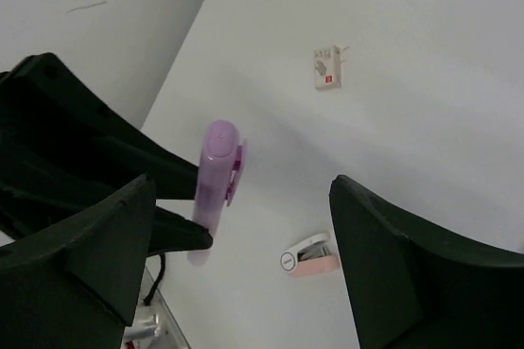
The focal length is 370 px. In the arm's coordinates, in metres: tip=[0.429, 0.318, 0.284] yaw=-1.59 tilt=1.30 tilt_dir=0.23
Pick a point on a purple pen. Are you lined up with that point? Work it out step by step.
Purple pen: pixel (222, 153)
Where the gripper would land if lowered vertically: (450, 225)
Gap right in the picture ≈ -0.003 m
Gap up in the picture ≈ 0.011 m
Picture right, in the arm's axes = (cos(yaw), sin(yaw)) = (cos(-1.59), sin(-1.59)) = (-0.019, -1.000)
Picture up, in the arm's axes = (-sin(yaw), cos(yaw)) = (1.000, -0.019)
Move = gap right * picture right + gap up * picture up = -0.003 * (-0.019, -1.000) + 0.011 * (1.000, -0.019) = (0.011, 0.003) m
New position = tip + move = (0.429, 0.318) + (0.011, 0.003) = (0.440, 0.321) m
Distance to move = sqrt(0.011^2 + 0.003^2) = 0.011 m
Lined up (within 0.02 m)? 0.011 < 0.02, so yes
